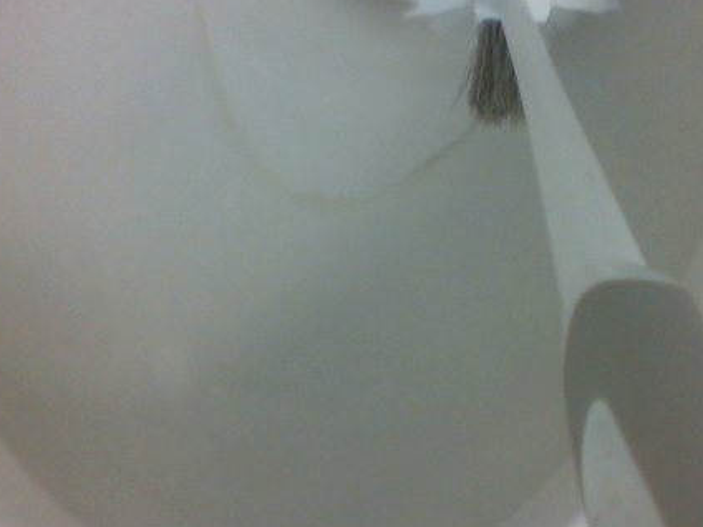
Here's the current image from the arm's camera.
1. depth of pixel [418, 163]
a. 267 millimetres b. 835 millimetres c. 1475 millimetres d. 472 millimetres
d. 472 millimetres
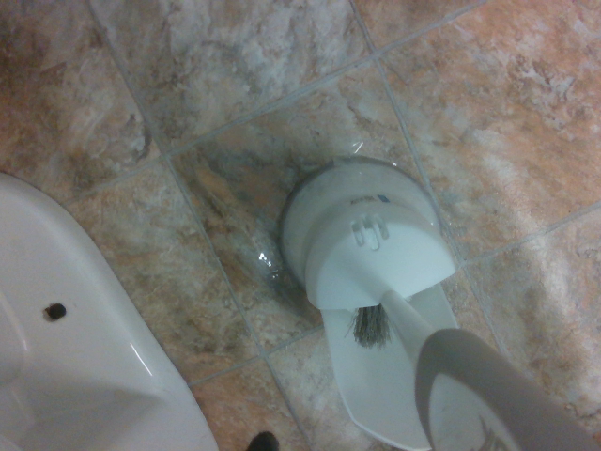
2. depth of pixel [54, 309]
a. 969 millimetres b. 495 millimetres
b. 495 millimetres
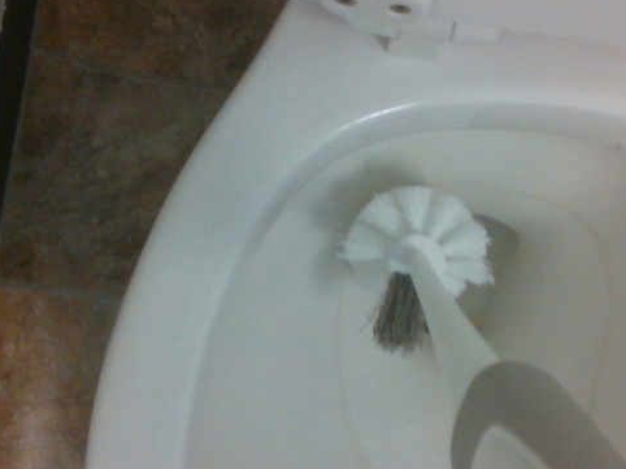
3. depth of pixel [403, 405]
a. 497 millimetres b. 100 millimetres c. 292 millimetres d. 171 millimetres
a. 497 millimetres
